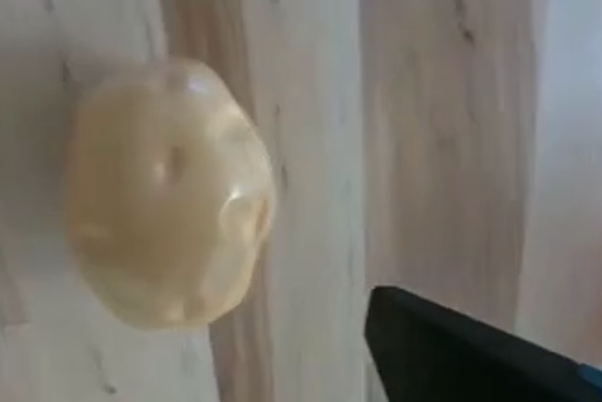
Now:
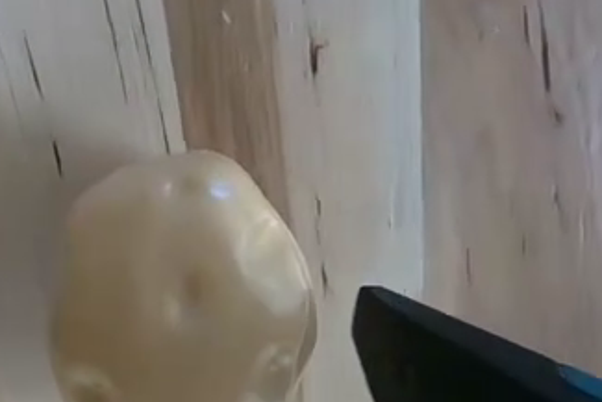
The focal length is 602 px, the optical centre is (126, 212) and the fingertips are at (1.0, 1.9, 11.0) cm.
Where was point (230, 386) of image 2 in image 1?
[203, 239]
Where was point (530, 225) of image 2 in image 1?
[447, 126]
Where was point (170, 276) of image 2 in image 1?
[157, 150]
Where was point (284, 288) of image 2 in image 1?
[248, 164]
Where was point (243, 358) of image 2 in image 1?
[213, 216]
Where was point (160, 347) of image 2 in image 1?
[149, 211]
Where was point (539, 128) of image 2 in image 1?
[454, 45]
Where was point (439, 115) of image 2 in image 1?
[374, 34]
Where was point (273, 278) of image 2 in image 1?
[239, 155]
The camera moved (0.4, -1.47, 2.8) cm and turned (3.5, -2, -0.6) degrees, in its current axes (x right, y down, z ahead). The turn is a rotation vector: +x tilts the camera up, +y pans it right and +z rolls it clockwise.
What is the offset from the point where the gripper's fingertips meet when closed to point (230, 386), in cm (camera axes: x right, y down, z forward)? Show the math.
In image 1: (203, 239)
Lens distortion: small
Without the rotation = (203, 239) rotated by (-3.5, 2, 0.6) degrees = (224, 277)
Disparity in y = 277 - 386 = -109 px
Pixels from centre = 277 - 212 = 65 px
Depth = (focal length × move down - pixels from centre × move ahead) / disparity = (602 × (-1.47) - 65 × 2.8) / (-109) = (-884.94 - 182) / (-109) = -1066.94 / (-109) = 9.8 cm
Right of the camera = (x - centre x) × depth / focal length = (230 - 126) × 9.8 / 602 = 1.7 cm
Down from the camera = (y - centre y) × depth / focal length = (386 - 212) × 9.8 / 602 = 2.8 cm
Offset = (right, down, depth) - fingertips = (1.7, 2.8, 9.8) - (1.0, 1.9, 11.0) = (0.7, 0.9, -1.2) cm
Between the fingers? yes
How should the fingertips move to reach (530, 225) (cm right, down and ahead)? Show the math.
In image 1: (447, 126)
Lens distortion: small
Without the rotation = (447, 126) rotated by (-3.5, 2, 0.6) degrees = (473, 165)
Disparity in y = 165 - 225 = -60 px
Pixels from centre = 165 - 212 = -47 px
Depth = (focal length × move down - pixels from centre × move ahead) / disparity = (602 × (-1.47) - (-47) × 2.8) / (-60) = (-884.94 - (-131.6)) / (-60) = -753.34 / (-60) = 12.6 cm
Right of the camera = (x - centre x) × depth / focal length = (530 - 126) × 12.6 / 602 = 8.5 cm
Down from the camera = (y - centre y) × depth / focal length = (225 - 212) × 12.6 / 602 = 0.3 cm
Offset = (right, down, depth) - fingertips = (8.5, 0.3, 12.6) - (1.0, 1.9, 11.0) = (7.5, -1.6, 1.6) cm
Between the fingers? no
